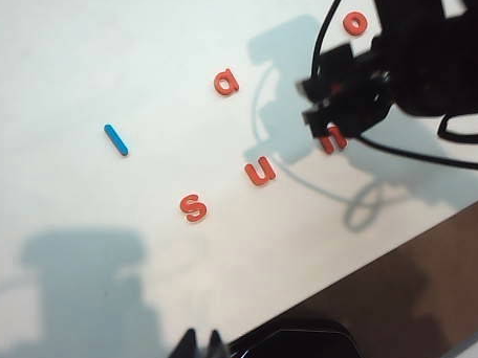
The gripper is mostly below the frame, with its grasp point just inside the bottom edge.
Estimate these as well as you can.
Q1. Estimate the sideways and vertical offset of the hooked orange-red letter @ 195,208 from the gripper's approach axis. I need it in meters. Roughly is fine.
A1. left: 0.04 and down: 0.16

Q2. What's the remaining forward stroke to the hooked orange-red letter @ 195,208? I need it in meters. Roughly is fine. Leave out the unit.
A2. 0.28

